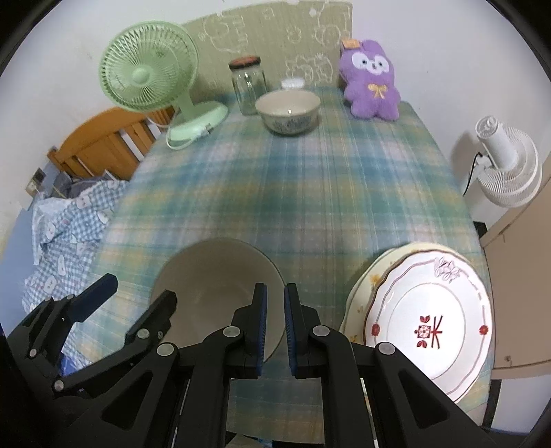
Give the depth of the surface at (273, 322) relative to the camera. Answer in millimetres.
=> 156
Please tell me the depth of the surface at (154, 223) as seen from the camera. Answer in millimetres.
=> 329
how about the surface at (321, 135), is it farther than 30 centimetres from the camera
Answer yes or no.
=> yes
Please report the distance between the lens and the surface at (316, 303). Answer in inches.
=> 9.2
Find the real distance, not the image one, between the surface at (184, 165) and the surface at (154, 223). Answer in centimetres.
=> 13.8
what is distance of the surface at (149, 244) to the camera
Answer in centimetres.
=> 31.0
